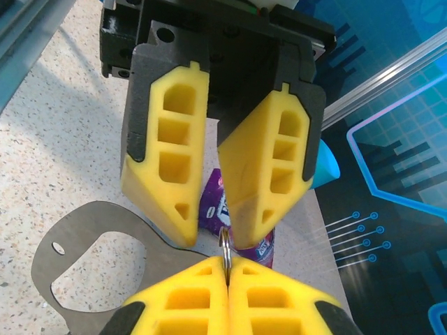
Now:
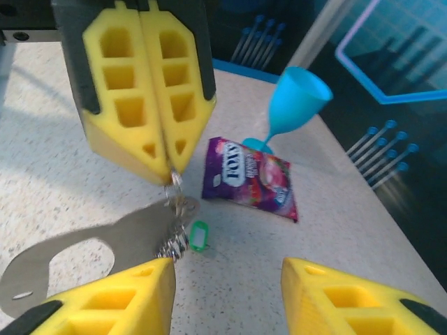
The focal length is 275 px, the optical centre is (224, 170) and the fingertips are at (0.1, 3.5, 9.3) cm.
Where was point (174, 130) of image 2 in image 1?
[265, 199]
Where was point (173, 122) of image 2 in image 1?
[268, 192]
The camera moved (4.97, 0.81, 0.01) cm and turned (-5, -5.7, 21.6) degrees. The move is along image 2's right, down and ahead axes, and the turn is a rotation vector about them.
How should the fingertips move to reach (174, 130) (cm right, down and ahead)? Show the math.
In image 1: (265, 199)
Lens distortion: small
Without the rotation = (265, 199) rotated by (5, 5.7, -21.6) degrees = (296, 153)
Shift in x = 296 - 174 = 122 px
Pixels from centre = 296 - 224 = 72 px
Depth = (focal length × move right - pixels from centre × move ahead) / shift = (275 × 4.97 - 72 × 0.01) / 122 = (1366.75 - 0.72) / 122 = 1366.03 / 122 = 11.2 cm
Right of the camera = (x - centre x) × depth / focal length = (174 - 224) × 11.2 / 275 = -2.0 cm
Down from the camera = (y - centre y) × depth / focal length = (130 - 170) × 11.2 / 275 = -1.6 cm
From the fingertips = (right, down, depth) - fingertips = (-2.0, -1.6, 11.2) - (0.1, 3.5, 9.3) = (-2.1, -5.1, 1.9) cm
Would closing now pinch that exact spot? no
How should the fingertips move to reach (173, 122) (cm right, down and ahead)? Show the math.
In image 1: (268, 192)
Lens distortion: small
Without the rotation = (268, 192) rotated by (5, 5.7, -21.6) degrees = (297, 145)
Shift in x = 297 - 173 = 124 px
Pixels from centre = 297 - 224 = 73 px
Depth = (focal length × move right - pixels from centre × move ahead) / shift = (275 × 4.97 - 73 × 0.01) / 124 = (1366.75 - 0.73) / 124 = 1366.02 / 124 = 11.0 cm
Right of the camera = (x - centre x) × depth / focal length = (173 - 224) × 11.0 / 275 = -2.0 cm
Down from the camera = (y - centre y) × depth / focal length = (122 - 170) × 11.0 / 275 = -1.9 cm
From the fingertips = (right, down, depth) - fingertips = (-2.0, -1.9, 11.0) - (0.1, 3.5, 9.3) = (-2.1, -5.4, 1.7) cm
Would closing now pinch that exact spot? no
